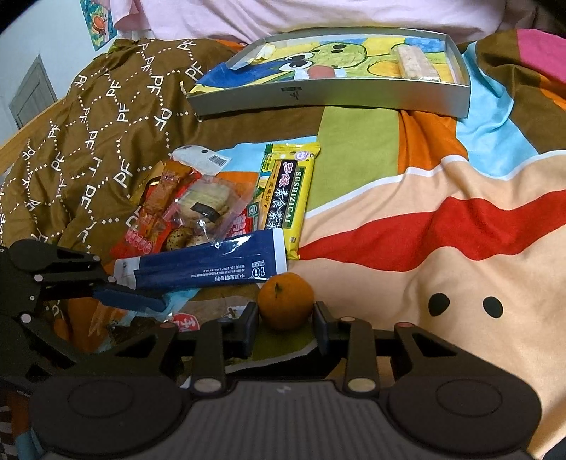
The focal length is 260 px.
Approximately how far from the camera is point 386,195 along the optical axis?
0.651 ft

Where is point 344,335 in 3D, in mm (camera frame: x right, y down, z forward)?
(24, 36, 100)

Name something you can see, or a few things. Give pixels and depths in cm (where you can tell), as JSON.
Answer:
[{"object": "pink pillow", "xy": [318, 13]}, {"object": "yellow seaweed pack", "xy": [286, 197], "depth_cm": 21.9}, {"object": "wafer bar", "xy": [416, 63], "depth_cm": 20.3}, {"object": "shallow silver box", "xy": [328, 95], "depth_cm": 23.3}, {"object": "blue pack", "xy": [205, 264], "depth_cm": 20.3}]

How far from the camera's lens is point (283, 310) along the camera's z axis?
140 millimetres

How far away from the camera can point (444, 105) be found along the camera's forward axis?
186mm

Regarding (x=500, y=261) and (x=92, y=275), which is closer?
(x=500, y=261)

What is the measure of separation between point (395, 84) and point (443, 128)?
59mm

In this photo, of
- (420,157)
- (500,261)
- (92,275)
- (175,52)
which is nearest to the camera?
(500,261)

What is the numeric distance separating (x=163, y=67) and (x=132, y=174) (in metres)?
0.184

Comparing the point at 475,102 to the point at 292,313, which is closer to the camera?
the point at 292,313

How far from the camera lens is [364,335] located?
0.085 meters

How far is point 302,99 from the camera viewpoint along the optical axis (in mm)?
251

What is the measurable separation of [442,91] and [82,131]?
20.15 inches

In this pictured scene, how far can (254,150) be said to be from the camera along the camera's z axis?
0.260 meters

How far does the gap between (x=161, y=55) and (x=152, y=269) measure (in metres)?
0.357

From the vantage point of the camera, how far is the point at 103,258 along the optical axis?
245 mm

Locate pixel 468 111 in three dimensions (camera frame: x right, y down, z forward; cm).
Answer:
(18.7, -13.7, 19.3)

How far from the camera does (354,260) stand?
0.188 metres
